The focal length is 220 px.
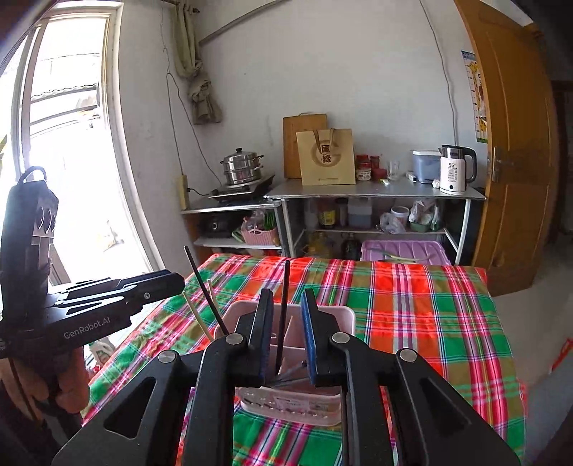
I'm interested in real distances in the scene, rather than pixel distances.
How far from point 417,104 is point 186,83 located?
1.609 m

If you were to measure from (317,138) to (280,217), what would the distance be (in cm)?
48.3

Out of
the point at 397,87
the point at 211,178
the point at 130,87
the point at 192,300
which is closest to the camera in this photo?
the point at 192,300

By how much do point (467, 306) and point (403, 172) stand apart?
3.841 ft

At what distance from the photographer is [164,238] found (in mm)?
1283

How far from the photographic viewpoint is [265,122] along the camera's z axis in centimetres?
140.9

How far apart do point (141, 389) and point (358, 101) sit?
1.539 m

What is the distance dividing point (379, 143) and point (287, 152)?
620 mm

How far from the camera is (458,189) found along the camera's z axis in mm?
796

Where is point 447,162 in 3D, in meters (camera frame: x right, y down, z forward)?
(0.773, -0.370, 0.787)

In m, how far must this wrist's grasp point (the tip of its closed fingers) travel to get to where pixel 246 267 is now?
0.466

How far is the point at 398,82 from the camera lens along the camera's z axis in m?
0.992

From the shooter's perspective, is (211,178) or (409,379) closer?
(409,379)

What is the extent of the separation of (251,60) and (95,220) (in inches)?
119.21

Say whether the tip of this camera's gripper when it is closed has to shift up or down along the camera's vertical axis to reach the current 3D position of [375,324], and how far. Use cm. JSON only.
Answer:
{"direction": "down", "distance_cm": 11.2}

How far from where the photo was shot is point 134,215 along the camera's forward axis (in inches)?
44.16

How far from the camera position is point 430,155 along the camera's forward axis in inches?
37.87

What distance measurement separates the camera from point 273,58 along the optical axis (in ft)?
3.796

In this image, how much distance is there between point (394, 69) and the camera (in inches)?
37.42

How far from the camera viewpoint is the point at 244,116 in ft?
4.683

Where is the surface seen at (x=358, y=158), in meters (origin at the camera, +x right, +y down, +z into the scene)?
(0.462, -0.519, 1.268)

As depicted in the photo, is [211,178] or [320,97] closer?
[320,97]

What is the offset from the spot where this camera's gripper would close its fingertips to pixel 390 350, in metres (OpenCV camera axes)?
(0.168, 0.139, 0.164)

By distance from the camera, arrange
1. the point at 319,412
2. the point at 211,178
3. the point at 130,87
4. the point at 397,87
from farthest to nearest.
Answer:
1. the point at 211,178
2. the point at 397,87
3. the point at 130,87
4. the point at 319,412

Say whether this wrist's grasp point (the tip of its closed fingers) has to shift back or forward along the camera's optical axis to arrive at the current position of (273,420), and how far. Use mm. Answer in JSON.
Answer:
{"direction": "forward", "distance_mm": 96}

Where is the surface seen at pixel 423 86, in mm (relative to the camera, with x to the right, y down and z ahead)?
(883, -985, 932)
